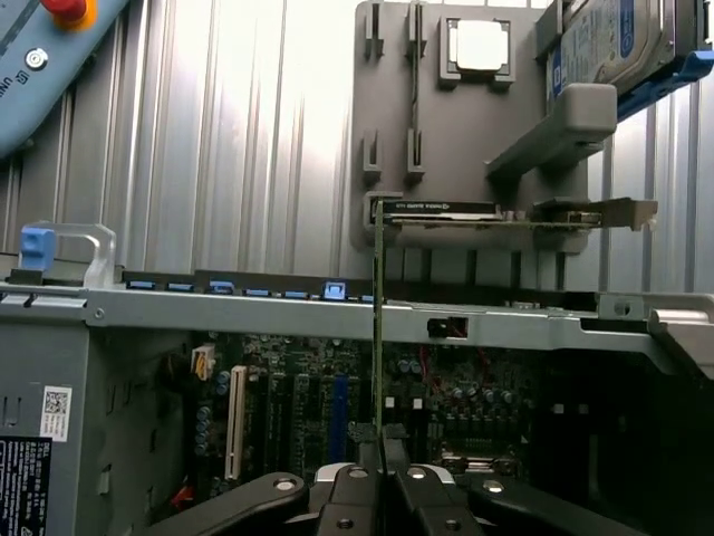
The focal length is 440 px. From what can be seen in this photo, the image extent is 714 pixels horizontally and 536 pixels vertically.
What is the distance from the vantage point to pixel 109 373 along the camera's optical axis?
23.2 cm

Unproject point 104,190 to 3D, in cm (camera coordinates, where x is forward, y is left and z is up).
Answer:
(37.3, 21.6, 7.1)

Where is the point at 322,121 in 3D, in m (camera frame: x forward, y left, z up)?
(0.382, 0.029, 0.132)

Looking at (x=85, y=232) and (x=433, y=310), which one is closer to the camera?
(x=433, y=310)

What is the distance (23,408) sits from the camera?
20.8cm

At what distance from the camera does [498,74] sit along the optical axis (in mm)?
375

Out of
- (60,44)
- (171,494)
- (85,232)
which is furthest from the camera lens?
(60,44)

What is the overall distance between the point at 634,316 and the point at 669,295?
4.2 centimetres

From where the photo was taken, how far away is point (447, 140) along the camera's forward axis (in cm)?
38.0

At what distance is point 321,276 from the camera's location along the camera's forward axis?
37.3 centimetres

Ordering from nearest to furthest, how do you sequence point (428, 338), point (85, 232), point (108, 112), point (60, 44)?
1. point (428, 338)
2. point (85, 232)
3. point (60, 44)
4. point (108, 112)

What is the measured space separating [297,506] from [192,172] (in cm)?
34.4

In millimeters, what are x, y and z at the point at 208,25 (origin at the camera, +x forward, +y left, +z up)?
(384, 131, 219)

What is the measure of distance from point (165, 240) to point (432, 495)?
0.34 meters

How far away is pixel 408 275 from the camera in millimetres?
381

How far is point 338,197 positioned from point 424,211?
9.9cm

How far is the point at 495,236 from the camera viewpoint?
38.2cm

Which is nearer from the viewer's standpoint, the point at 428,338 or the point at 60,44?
the point at 428,338

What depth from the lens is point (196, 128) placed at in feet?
1.24

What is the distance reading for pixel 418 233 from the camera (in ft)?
1.24

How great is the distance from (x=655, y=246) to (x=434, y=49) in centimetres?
26.4

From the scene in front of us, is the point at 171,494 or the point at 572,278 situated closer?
the point at 171,494

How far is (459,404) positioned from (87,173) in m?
0.37
